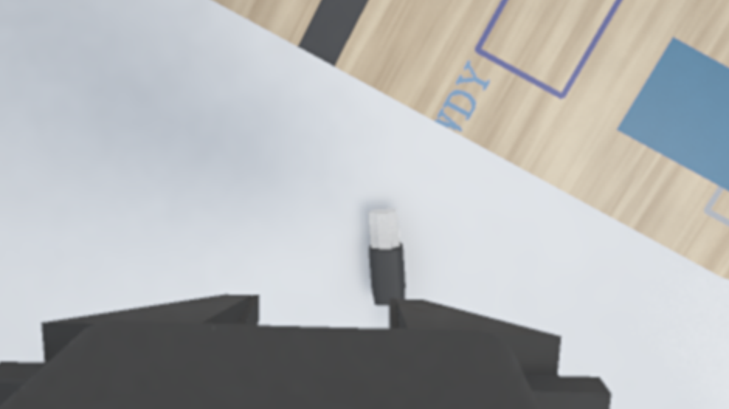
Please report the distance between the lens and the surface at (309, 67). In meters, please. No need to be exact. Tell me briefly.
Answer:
Roughly 0.24 metres.
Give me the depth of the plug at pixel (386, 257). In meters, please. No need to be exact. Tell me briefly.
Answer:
0.24 metres or so.
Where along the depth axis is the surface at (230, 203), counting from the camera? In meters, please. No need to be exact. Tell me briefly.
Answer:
The surface at (230, 203) sits about 0.25 metres away.
